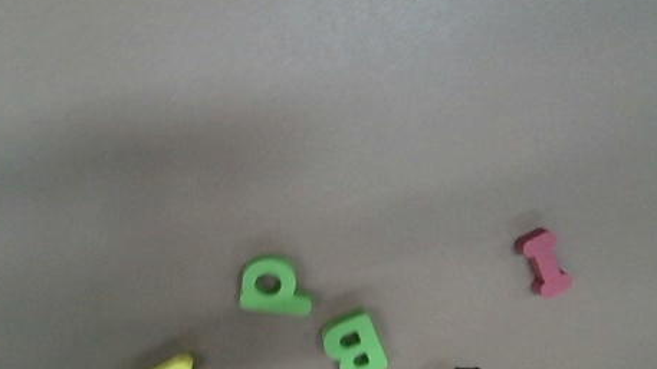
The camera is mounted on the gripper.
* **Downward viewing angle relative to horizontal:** 76°
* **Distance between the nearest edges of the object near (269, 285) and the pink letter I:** 9.9 cm
